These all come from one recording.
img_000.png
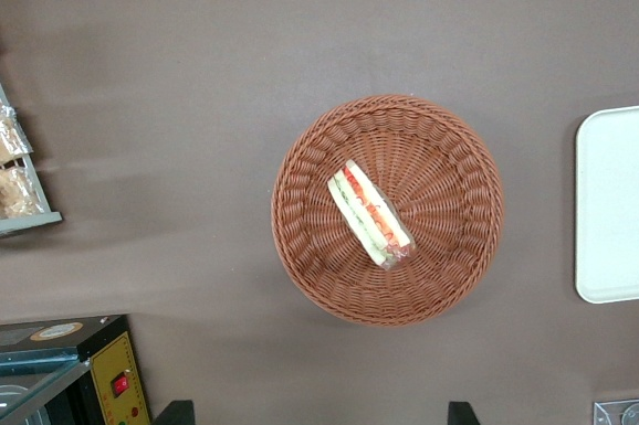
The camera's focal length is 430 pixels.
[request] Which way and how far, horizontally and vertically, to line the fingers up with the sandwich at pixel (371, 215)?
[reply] 3.1 cm to the right and 5.9 cm up should do it.
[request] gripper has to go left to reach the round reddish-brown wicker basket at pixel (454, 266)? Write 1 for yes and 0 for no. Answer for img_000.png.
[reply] 0
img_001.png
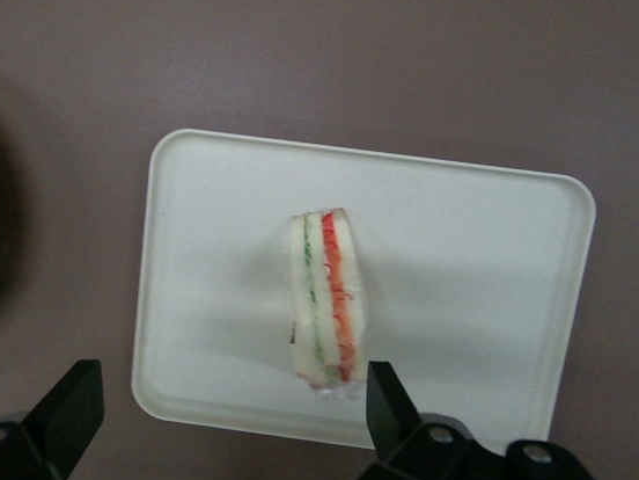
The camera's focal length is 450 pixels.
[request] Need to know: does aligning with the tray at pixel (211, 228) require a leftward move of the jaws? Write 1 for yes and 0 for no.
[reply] 1
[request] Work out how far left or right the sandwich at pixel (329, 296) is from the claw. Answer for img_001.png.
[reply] Something like 5.6 cm to the right.
